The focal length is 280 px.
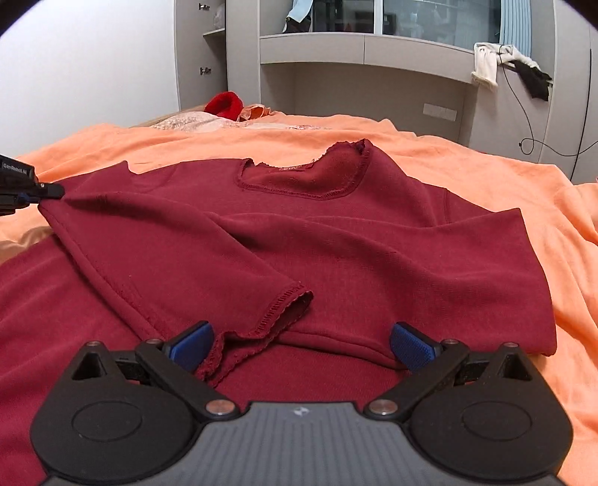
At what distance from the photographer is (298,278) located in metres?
0.171

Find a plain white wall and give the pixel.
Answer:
(93, 67)

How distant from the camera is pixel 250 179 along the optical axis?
30.8 centimetres

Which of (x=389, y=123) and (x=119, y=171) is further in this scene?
(x=389, y=123)

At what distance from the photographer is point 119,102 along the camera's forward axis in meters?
1.228

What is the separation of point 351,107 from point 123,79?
5.465 ft

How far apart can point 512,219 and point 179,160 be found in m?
0.454

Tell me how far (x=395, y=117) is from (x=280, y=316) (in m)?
2.150

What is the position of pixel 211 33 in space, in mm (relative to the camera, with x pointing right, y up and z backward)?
(-695, 1745, -1498)

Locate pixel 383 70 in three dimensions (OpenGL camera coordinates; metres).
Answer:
(0.595, 1.415, -1.634)

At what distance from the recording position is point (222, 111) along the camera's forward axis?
3.559 feet

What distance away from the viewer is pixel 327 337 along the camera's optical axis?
0.458 feet

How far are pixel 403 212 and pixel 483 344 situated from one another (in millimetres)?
157

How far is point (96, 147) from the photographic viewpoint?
0.468 metres

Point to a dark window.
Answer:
(441, 18)

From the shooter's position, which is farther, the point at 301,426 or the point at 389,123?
the point at 389,123

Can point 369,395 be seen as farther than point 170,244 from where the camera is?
No

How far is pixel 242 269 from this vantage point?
17.0cm

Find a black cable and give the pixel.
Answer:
(530,125)

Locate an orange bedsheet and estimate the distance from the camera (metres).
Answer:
[467, 175], 0.362 metres

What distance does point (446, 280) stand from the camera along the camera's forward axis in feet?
0.507

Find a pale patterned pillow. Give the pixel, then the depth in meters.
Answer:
(186, 122), 0.809 meters
